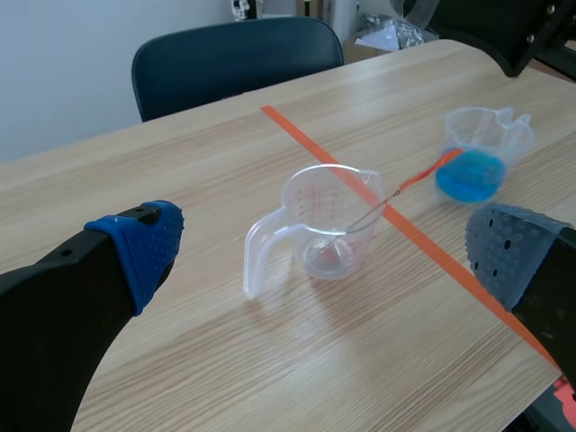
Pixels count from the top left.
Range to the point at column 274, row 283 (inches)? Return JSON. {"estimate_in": 14.1}
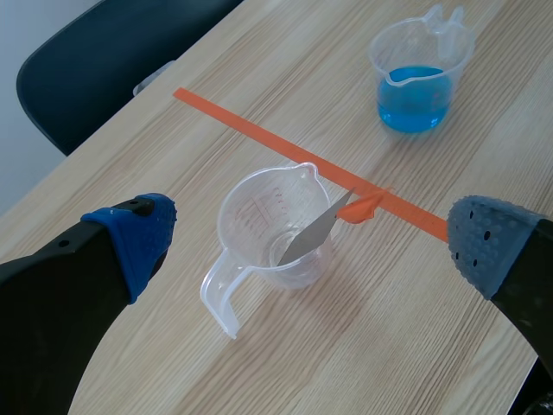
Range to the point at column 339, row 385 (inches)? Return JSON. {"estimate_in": 10.8}
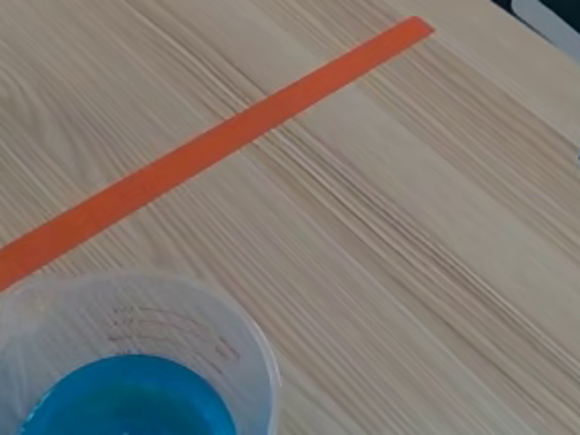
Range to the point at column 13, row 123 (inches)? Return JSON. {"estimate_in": 16.6}
